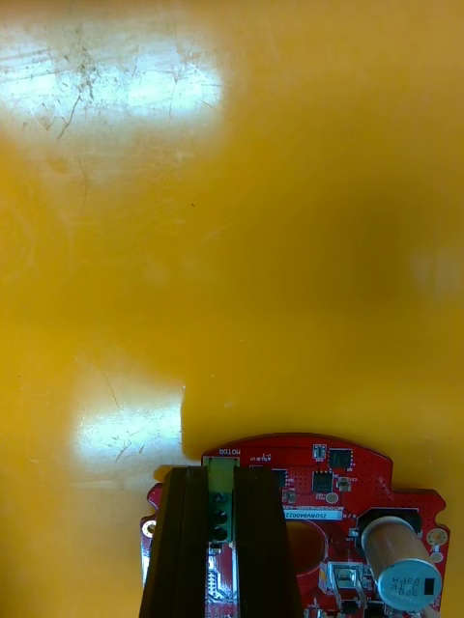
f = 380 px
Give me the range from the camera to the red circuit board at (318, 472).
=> The z-distance from the camera to the red circuit board at (318, 472) is 4.5 inches.
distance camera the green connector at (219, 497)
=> Measured from the camera, the green connector at (219, 497) is 3.9 inches away.
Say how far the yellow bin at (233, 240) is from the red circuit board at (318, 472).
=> The distance separating the yellow bin at (233, 240) and the red circuit board at (318, 472) is roughly 2.9 inches.
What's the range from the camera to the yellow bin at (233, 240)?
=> The camera sees the yellow bin at (233, 240) at a depth of 3.6 inches.
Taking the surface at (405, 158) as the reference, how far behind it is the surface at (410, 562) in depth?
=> Taking the surface at (405, 158) as the reference, the surface at (410, 562) is farther away by 0.9 inches.
